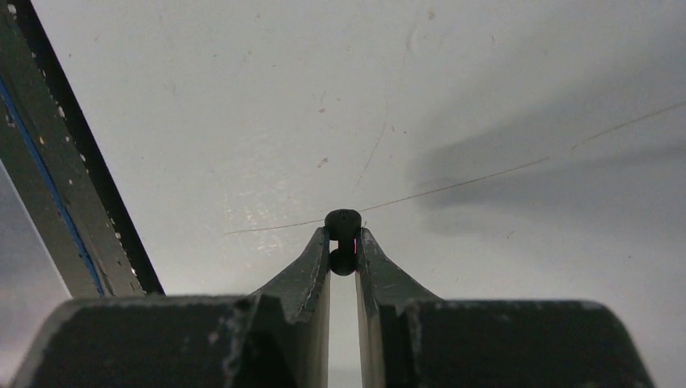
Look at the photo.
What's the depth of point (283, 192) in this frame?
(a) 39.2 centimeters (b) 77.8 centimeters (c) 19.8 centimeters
c
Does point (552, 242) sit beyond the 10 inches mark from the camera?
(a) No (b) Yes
a
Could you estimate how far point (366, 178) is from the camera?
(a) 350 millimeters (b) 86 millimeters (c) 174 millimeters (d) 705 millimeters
c
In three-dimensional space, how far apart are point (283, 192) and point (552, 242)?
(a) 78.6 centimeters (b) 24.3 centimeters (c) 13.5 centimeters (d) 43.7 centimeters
c
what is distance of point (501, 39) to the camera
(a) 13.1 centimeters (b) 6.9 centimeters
a
